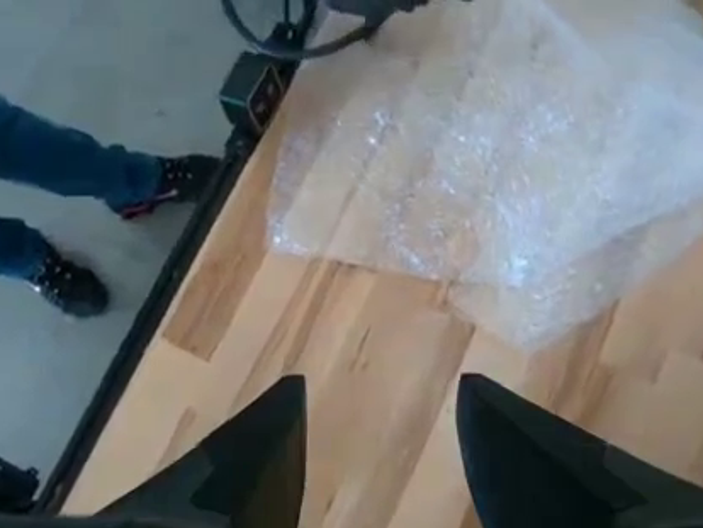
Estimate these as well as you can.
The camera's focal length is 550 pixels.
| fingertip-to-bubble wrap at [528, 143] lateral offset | 14.9 centimeters right |
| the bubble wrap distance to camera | 44.7 centimeters |
